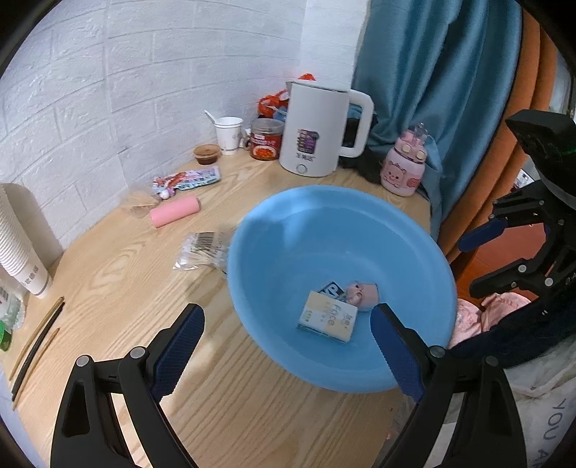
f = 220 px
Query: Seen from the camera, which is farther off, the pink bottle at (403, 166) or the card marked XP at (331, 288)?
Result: That's the pink bottle.
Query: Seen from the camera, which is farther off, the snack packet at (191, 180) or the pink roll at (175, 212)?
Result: That's the snack packet.
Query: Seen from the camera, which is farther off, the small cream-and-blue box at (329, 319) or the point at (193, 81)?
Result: That's the point at (193, 81).
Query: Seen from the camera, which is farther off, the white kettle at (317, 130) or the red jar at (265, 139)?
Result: That's the red jar.
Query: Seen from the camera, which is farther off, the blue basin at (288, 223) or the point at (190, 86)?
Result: That's the point at (190, 86).
